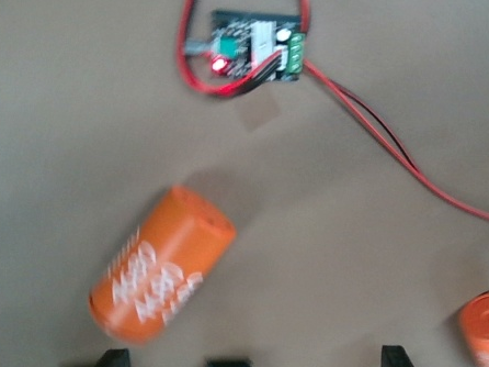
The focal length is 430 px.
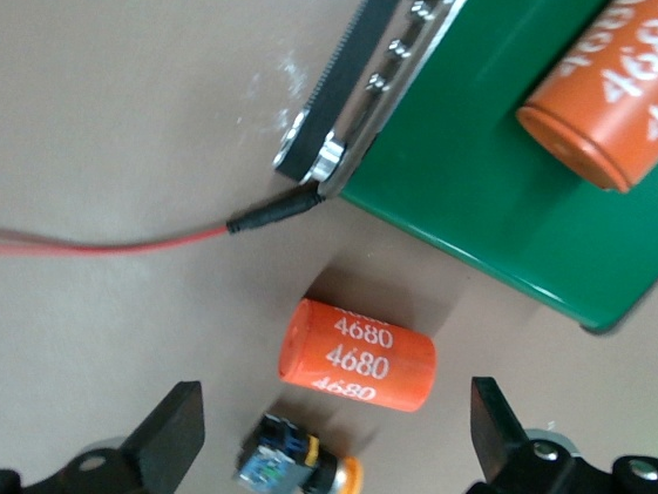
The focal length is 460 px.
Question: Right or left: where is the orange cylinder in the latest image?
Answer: right

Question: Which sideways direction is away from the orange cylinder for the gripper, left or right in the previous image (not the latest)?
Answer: right

